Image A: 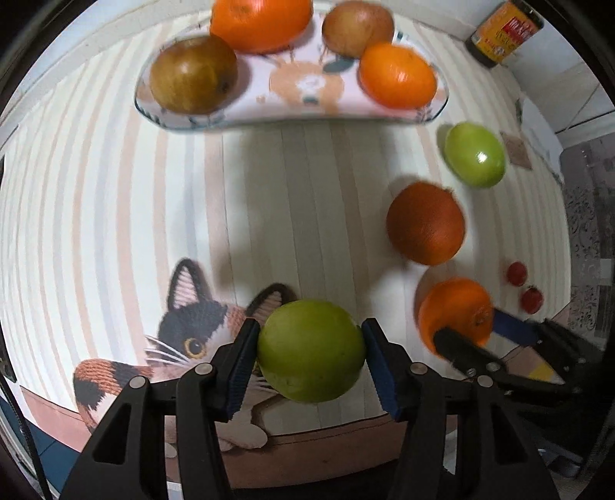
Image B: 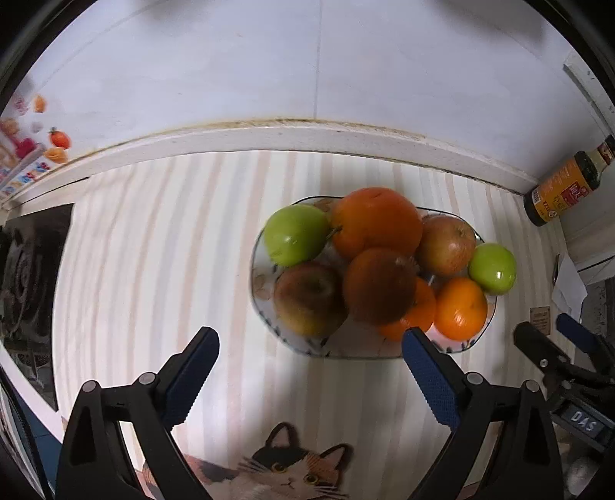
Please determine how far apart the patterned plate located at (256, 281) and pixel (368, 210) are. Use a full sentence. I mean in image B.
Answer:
Measured in 3D, the distance from the patterned plate located at (256, 281) to pixel (368, 210) is 4.5 inches.
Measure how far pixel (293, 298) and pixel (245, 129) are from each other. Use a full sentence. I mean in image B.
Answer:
The segment joining pixel (293, 298) and pixel (245, 129) has a length of 8.3 inches.
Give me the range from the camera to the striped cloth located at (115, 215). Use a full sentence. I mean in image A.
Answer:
The depth at the striped cloth located at (115, 215) is 5.3 inches.
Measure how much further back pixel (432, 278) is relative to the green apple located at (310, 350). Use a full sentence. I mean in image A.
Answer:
The depth gap between the green apple located at (310, 350) and the farther pixel (432, 278) is 3.1 inches.
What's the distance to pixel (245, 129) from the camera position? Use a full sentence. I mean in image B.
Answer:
From where the picture was taken, pixel (245, 129) is about 9.7 inches away.
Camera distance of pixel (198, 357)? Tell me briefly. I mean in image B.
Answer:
Along the camera's viewing axis, pixel (198, 357) is 3.3 inches out.
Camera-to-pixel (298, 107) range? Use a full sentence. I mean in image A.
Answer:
Seen from the camera, pixel (298, 107) lies at a depth of 5.7 inches.
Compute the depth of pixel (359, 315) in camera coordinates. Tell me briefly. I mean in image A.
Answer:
Looking through the camera, pixel (359, 315) is about 6.3 inches away.
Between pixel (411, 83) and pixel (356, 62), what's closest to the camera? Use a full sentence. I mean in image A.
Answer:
Looking at pixel (411, 83) and pixel (356, 62), the camera sits closer to pixel (411, 83).
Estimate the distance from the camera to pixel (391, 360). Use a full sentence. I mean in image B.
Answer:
Relative to the camera, pixel (391, 360) sits at a depth of 8.5 inches.
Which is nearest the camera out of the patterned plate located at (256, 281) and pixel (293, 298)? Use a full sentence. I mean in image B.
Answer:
Looking at the patterned plate located at (256, 281) and pixel (293, 298), the camera sits closer to pixel (293, 298).
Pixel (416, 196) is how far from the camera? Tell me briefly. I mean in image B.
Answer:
Pixel (416, 196) lies at roughly 10.6 inches from the camera.
